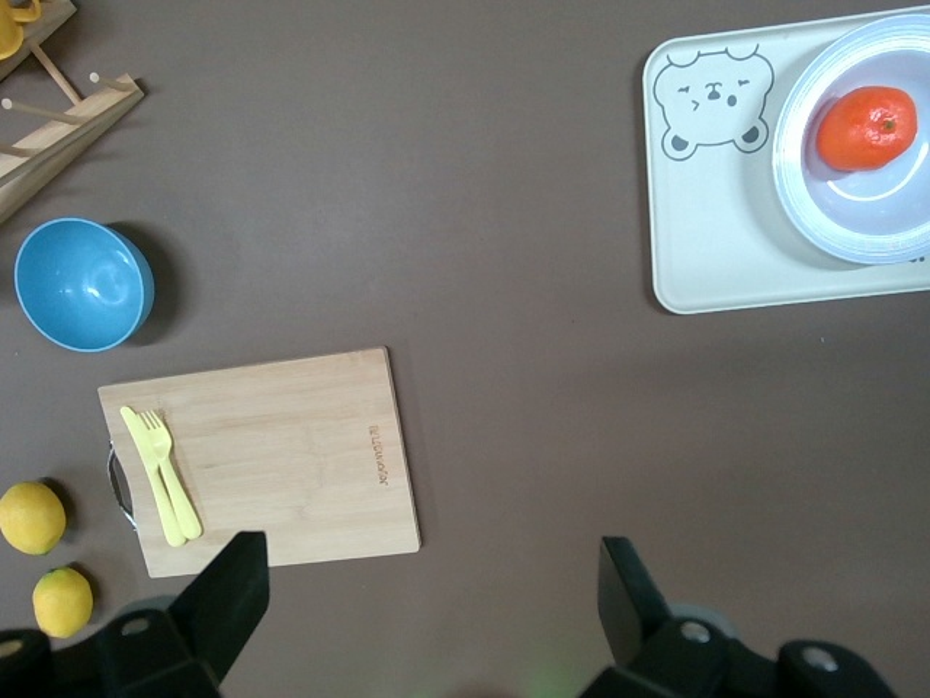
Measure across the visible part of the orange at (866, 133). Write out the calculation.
True span: about 7.1 cm
Edges: (866, 87), (866, 169)
Span in pixels = 169 - 87 = 82 px
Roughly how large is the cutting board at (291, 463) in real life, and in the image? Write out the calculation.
True span: about 32.4 cm
Edges: (129, 486), (402, 449)
Span in pixels = sqrt((402 - 129)^2 + (486 - 449)^2) = 275 px
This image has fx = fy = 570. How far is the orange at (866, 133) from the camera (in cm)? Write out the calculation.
Distance from the camera = focal length * true span / span in pixels = 570 * 7.1 / 82 = 49.4 cm
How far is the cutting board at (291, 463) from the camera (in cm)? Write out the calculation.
Distance from the camera = focal length * true span / span in pixels = 570 * 32.4 / 275 = 67.2 cm
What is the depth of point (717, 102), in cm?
55.1
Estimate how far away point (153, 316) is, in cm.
61.8
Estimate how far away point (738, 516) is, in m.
0.628
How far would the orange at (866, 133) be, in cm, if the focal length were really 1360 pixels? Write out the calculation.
Distance from the camera = focal length * true span / span in pixels = 1360 * 7.1 / 82 = 117.8 cm
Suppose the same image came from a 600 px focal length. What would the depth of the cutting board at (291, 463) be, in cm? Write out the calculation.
Distance from the camera = focal length * true span / span in pixels = 600 * 32.4 / 275 = 70.7 cm
